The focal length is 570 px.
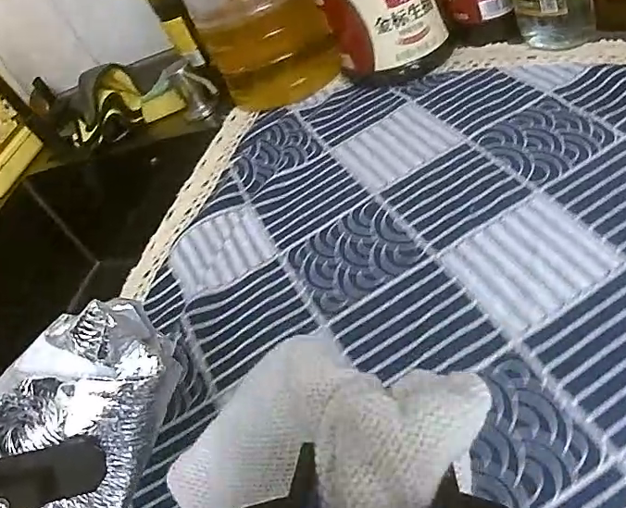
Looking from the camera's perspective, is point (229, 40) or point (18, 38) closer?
point (229, 40)

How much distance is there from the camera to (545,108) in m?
0.362

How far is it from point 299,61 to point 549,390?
36.5 cm

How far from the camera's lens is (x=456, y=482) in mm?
100

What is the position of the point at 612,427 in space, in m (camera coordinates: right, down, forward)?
(0.126, 0.071, 0.208)

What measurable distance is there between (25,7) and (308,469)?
2.648 feet

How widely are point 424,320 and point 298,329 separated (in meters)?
0.074

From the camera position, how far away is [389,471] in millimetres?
107

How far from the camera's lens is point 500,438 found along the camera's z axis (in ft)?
0.748

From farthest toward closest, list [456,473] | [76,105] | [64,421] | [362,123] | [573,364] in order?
[76,105] → [362,123] → [573,364] → [64,421] → [456,473]

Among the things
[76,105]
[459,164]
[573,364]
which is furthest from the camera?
[76,105]

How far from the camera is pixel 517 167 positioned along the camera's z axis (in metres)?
0.336

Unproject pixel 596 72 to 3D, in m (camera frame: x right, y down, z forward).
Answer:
(0.202, -0.139, 0.365)

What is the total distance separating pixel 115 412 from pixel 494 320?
18.3cm

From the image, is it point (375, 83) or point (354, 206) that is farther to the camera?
point (375, 83)

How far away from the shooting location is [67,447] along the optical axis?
0.538 ft

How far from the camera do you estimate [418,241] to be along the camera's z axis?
12.88 inches

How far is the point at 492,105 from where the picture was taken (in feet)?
1.266

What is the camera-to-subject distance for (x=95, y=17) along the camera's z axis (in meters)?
0.659

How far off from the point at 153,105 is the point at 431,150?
1.197 feet

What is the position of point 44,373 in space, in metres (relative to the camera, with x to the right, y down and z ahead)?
(-0.093, 0.038, 0.177)

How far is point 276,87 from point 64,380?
378mm

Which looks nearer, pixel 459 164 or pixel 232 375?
pixel 232 375
